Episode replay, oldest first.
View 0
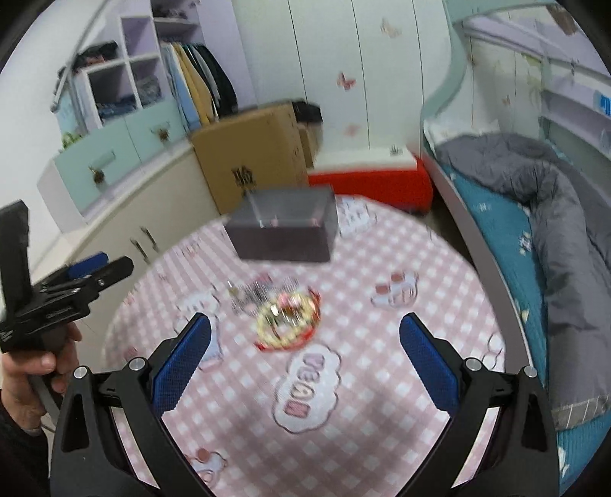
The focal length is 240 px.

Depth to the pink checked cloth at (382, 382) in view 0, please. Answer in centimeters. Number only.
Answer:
18.9
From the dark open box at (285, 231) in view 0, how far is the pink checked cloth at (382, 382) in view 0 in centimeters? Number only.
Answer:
20.7
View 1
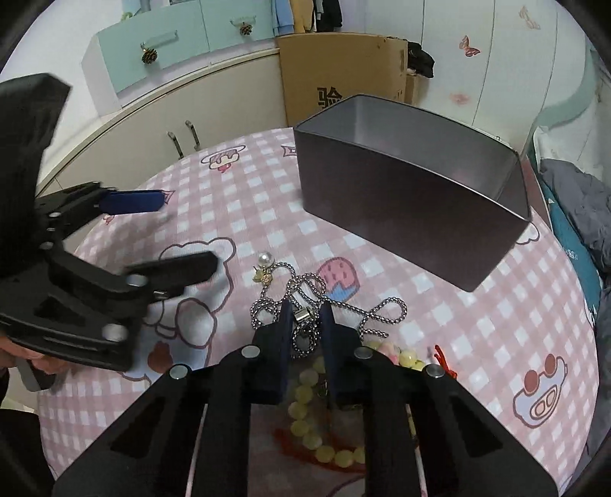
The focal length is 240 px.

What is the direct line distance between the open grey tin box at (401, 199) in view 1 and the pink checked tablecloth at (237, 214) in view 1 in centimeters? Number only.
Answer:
12.6
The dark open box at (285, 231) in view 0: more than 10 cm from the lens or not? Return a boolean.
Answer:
True
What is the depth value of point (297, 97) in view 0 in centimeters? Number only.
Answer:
135.4
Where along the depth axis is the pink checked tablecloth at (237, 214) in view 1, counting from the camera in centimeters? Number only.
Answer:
18.5
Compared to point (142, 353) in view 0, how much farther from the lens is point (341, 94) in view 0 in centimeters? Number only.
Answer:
105.2
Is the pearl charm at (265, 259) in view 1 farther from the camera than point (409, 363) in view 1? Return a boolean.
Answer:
True
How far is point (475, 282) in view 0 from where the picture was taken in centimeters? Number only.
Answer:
24.2
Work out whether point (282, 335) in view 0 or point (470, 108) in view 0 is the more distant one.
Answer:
point (470, 108) in view 0
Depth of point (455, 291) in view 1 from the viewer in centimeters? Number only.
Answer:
12.8
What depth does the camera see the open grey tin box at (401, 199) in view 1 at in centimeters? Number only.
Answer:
11.6
